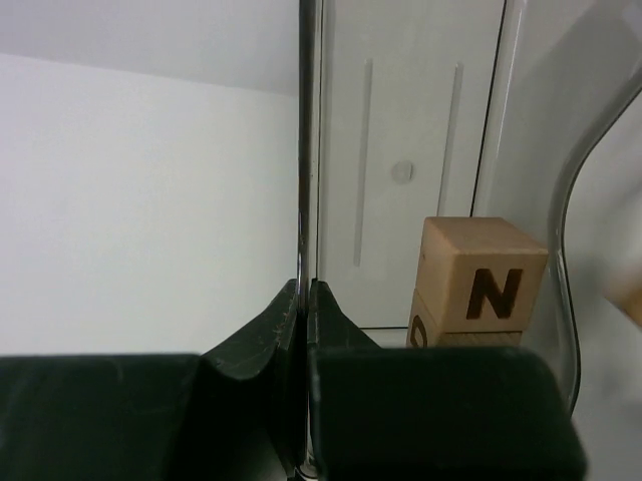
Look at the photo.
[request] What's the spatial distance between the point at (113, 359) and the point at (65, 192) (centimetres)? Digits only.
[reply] 78.7
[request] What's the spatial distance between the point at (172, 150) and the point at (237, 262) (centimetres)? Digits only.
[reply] 25.9
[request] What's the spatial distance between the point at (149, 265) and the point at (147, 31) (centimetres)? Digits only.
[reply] 42.5
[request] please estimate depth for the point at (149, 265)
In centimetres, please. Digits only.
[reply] 67.8
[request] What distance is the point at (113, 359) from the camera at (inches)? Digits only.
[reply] 1.3
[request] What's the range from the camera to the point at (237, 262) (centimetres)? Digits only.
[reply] 71.8
